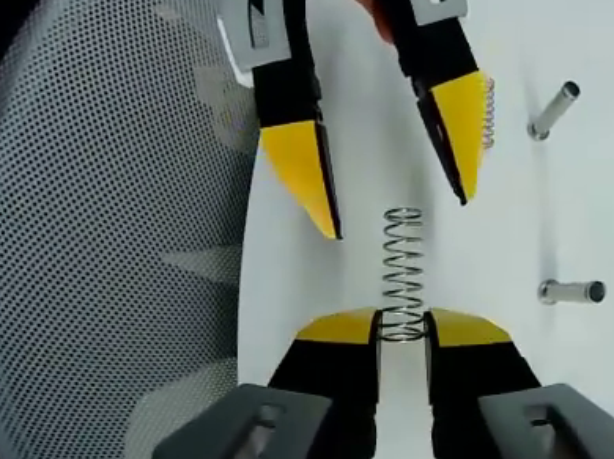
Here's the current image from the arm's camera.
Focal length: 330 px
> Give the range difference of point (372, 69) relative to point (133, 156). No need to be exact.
Point (372, 69) sits 2 inches further back.
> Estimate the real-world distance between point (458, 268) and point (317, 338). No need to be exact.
~5 inches
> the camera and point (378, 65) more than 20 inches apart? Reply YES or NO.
NO
